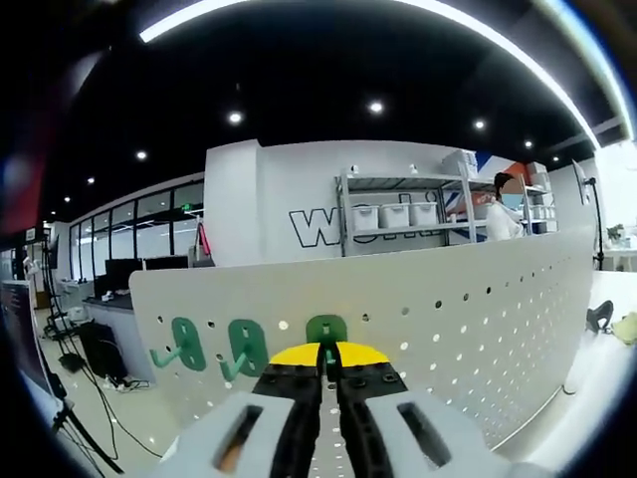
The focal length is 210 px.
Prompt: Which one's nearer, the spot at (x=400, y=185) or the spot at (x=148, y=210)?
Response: Pretty sure it's the spot at (x=400, y=185).

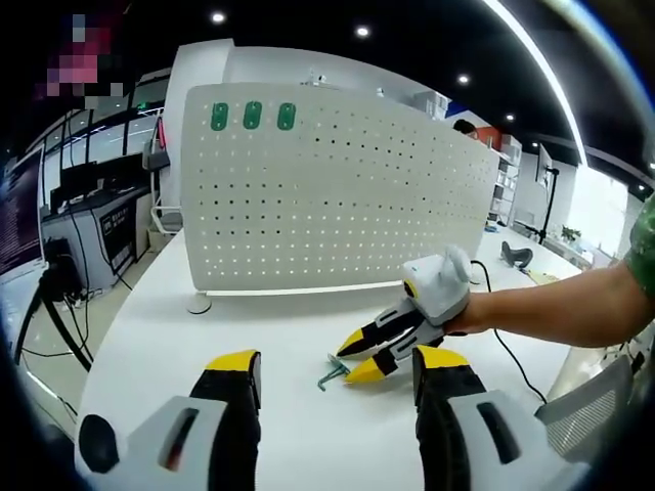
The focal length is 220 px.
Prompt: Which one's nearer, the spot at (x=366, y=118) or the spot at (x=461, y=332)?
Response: Pretty sure it's the spot at (x=461, y=332).

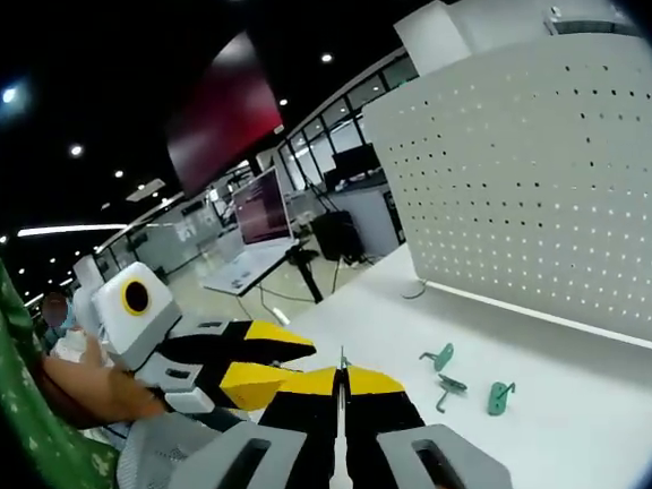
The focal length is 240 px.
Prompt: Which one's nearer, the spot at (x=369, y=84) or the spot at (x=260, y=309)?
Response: Pretty sure it's the spot at (x=260, y=309).

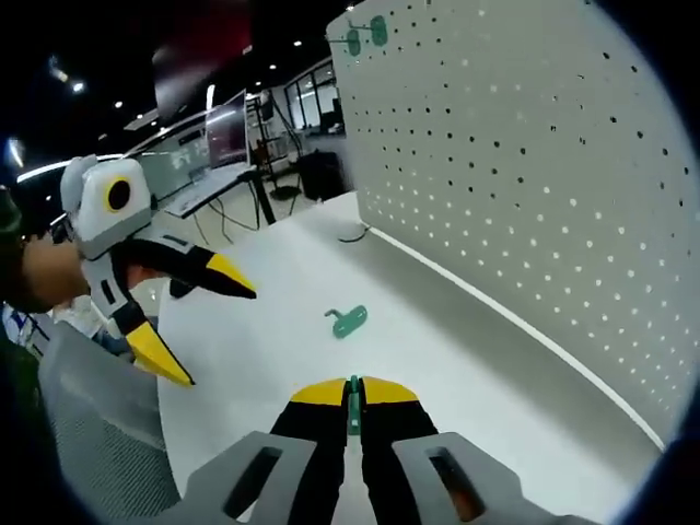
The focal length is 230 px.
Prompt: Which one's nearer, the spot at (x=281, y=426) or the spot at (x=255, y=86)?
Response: Pretty sure it's the spot at (x=281, y=426).

